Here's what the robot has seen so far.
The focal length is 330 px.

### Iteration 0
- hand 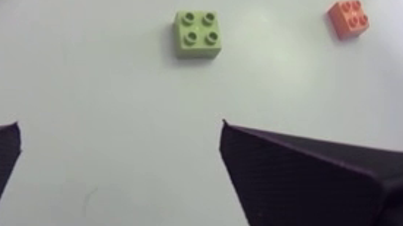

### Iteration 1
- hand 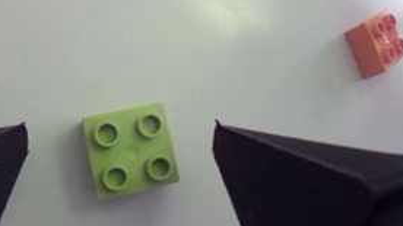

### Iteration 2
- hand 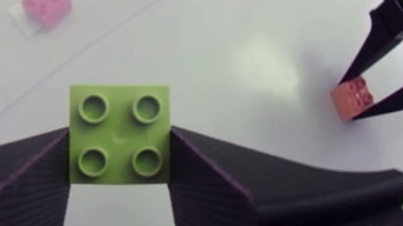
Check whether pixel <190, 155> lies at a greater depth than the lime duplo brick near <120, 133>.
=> No.
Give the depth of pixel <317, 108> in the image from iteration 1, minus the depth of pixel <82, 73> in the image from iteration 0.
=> -56 millimetres.
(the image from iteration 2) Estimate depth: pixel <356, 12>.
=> ~342 millimetres.
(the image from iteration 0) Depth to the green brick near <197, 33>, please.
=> ~240 millimetres.
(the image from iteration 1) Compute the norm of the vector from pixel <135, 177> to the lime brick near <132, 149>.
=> ~10 millimetres.
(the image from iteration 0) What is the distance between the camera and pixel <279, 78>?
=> ~271 millimetres.
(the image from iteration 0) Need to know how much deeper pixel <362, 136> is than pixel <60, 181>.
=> ~70 millimetres.
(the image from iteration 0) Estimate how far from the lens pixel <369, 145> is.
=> ~281 millimetres.
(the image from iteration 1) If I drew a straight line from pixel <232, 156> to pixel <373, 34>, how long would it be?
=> ~129 millimetres.
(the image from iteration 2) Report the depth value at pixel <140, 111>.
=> ~107 millimetres.
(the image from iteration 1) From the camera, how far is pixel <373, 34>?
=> ~174 millimetres.
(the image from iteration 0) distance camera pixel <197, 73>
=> ~253 millimetres.
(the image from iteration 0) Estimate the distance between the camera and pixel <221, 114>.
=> ~251 millimetres.
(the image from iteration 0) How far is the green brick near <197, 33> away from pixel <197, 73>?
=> ~32 millimetres.
